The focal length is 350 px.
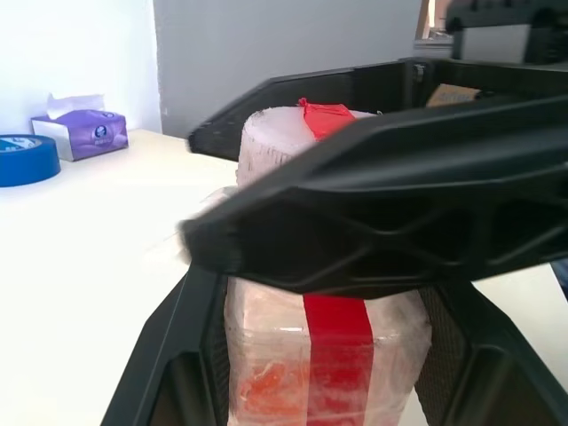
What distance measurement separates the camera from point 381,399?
2.81 inches

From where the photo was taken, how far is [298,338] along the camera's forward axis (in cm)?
6.4

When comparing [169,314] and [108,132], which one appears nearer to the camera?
[169,314]

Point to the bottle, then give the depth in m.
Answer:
[324,354], 0.065 m

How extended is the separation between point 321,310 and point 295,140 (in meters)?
0.033

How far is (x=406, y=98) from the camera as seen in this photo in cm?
10.4

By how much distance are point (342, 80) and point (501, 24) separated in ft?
0.155

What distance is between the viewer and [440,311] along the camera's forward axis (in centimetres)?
6.6

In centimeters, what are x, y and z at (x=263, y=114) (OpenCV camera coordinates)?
(-0.5, -2.3, 8.0)

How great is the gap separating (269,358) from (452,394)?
0.033m

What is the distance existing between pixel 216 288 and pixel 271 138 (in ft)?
0.103

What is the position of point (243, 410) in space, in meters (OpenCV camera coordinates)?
(-0.008, 0.040, 0.071)

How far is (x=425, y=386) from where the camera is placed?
7.0 centimetres

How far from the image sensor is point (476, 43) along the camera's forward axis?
0.101 metres

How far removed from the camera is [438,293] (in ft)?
0.221

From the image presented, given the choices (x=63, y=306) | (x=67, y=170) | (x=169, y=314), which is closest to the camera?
(x=169, y=314)

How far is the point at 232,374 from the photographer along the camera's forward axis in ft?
0.227

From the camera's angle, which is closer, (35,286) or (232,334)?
(232,334)
